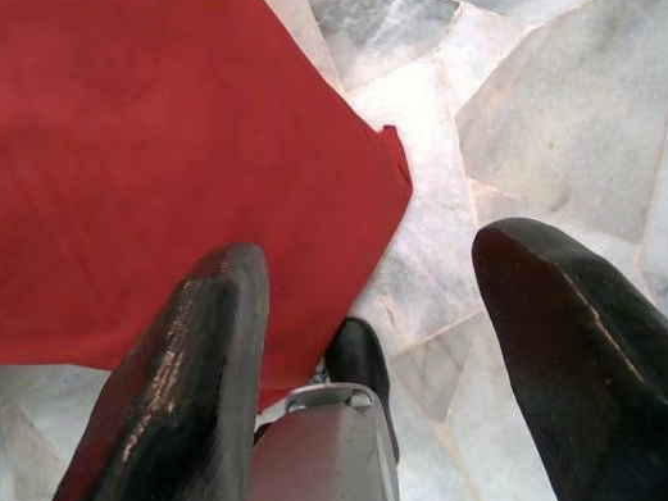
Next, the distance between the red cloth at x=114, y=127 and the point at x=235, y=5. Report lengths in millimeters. 139 millimeters
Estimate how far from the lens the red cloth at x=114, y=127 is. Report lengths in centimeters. 33.7 centimeters
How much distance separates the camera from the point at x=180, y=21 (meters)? 0.351 meters
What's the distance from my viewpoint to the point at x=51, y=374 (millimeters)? 732 millimeters
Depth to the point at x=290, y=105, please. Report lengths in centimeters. 44.8 centimeters
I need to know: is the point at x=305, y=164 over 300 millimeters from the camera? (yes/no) yes
